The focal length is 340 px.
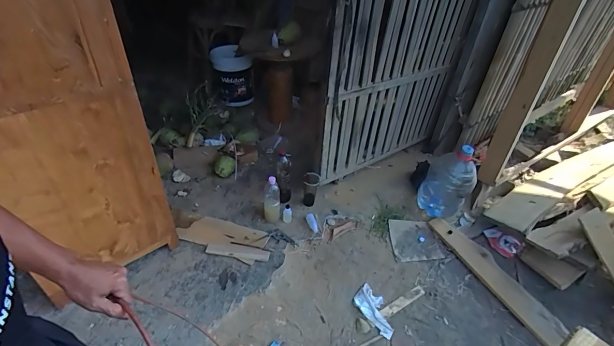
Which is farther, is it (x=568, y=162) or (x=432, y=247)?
(x=568, y=162)

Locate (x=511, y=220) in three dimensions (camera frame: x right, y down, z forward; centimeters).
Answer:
(104.2, 24.2, 174.0)

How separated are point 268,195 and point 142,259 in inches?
23.59

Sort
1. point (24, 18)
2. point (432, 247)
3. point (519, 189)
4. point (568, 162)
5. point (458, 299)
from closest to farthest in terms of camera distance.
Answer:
point (24, 18)
point (458, 299)
point (432, 247)
point (519, 189)
point (568, 162)

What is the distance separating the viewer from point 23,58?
0.831 meters

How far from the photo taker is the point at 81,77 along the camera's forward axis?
0.938m

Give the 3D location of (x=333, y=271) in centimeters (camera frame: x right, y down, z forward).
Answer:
(12.0, 44.2, 153.6)

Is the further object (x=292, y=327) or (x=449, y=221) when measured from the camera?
(x=449, y=221)

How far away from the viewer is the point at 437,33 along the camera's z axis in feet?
5.444

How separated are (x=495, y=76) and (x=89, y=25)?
182.2cm

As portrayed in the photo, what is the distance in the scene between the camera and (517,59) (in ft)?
5.672

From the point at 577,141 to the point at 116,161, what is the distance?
2.625 metres

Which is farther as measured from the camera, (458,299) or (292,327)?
(458,299)

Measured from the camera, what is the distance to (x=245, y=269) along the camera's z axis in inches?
56.58

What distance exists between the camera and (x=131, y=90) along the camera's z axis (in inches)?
41.13

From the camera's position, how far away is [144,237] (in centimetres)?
132.9

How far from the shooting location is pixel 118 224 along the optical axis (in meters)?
1.233

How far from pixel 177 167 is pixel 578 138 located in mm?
2495

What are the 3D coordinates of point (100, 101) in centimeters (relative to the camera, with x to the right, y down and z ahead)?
(-60.1, -20.7, 99.4)

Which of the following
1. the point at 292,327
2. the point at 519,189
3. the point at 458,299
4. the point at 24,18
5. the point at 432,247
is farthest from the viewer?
the point at 519,189

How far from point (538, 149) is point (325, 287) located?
1.654m

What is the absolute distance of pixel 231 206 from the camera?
5.408 feet

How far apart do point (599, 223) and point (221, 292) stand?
68.61 inches
